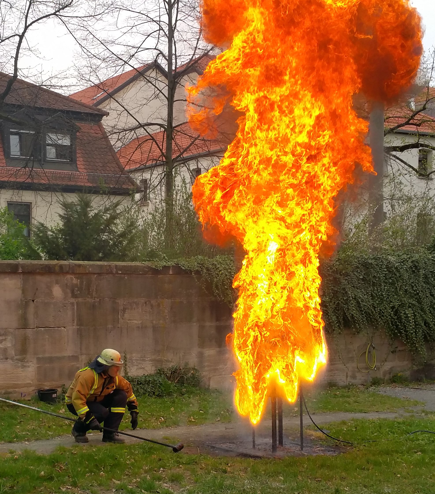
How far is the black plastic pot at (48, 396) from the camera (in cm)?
1032.0
